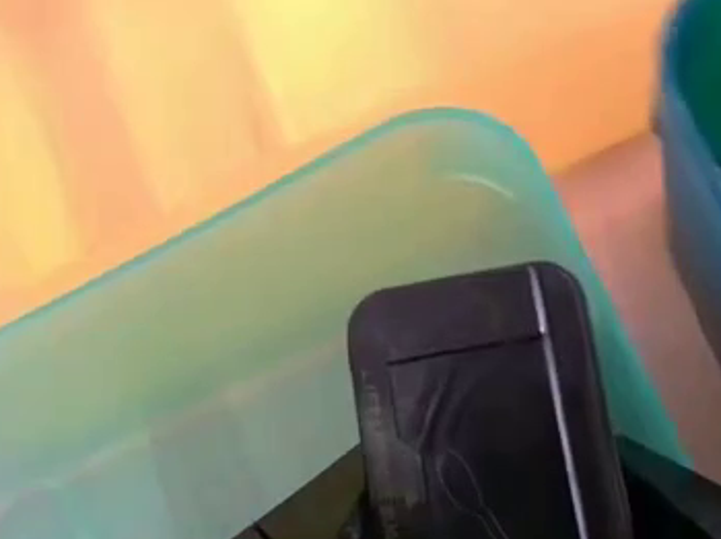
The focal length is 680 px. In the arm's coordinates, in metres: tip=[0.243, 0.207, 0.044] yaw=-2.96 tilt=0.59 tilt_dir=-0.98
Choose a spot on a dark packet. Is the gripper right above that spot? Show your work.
Dark packet: at (499, 488)
Where the gripper would land: (508, 474)
Error right in the picture ~ 0.005 m
Error up in the picture ~ -0.002 m
Picture right, in the arm's axes = (cos(yaw), sin(yaw)) = (cos(-2.96), sin(-2.96)) = (-0.984, -0.181)
Picture up, in the arm's axes = (-sin(yaw), cos(yaw)) = (0.181, -0.984)
Move = error right * picture right + error up * picture up = 0.005 * (-0.984, -0.181) + (-0.002) * (0.181, -0.984) = (-0.005, 0.001) m
New position = tip + move = (0.243, 0.207) + (-0.005, 0.001) = (0.238, 0.208) m
Length of the move = sqrt((-0.005)**2 + 0.001**2) = 0.005 m
Lined up (within 0.02 m)? 0.005 < 0.02, so yes
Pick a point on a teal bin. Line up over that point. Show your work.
Teal bin: at (200, 385)
Where the gripper would land: (508, 474)
Error right in the picture ~ -0.094 m
Error up in the picture ~ 0.025 m
Picture right, in the arm's axes = (cos(yaw), sin(yaw)) = (cos(-2.96), sin(-2.96)) = (-0.984, -0.181)
Picture up, in the arm's axes = (-sin(yaw), cos(yaw)) = (0.181, -0.984)
Move = error right * picture right + error up * picture up = -0.094 * (-0.984, -0.181) + 0.025 * (0.181, -0.984) = (0.097, -0.008) m
New position = tip + move = (0.243, 0.207) + (0.097, -0.008) = (0.340, 0.199) m
Length of the move = sqrt(0.097**2 + (-0.008)**2) = 0.097 m
Lined up before moving (within 0.02 m)? 0.097 >= 0.02, so no
